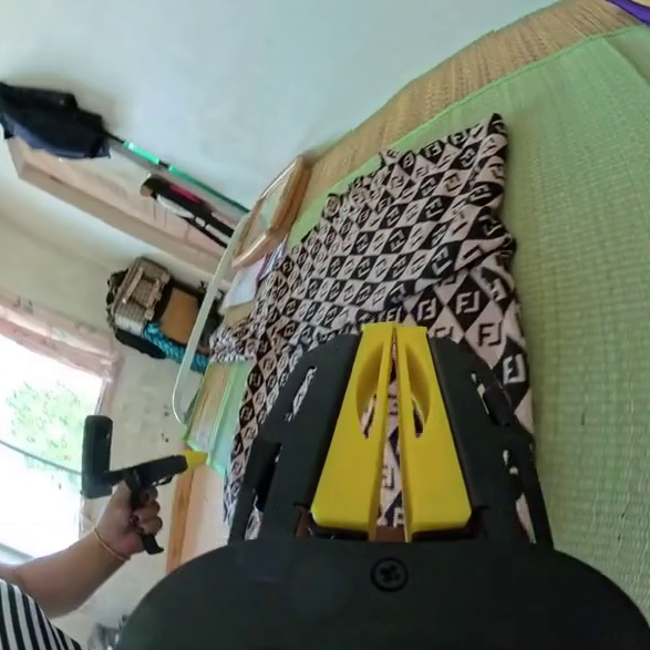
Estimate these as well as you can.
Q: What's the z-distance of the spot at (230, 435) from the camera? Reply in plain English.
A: It's about 74.7 centimetres away.
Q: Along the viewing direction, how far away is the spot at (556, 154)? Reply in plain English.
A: Estimated at 26.9 centimetres.
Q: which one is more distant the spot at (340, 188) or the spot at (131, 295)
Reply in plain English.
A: The spot at (131, 295) is further away.
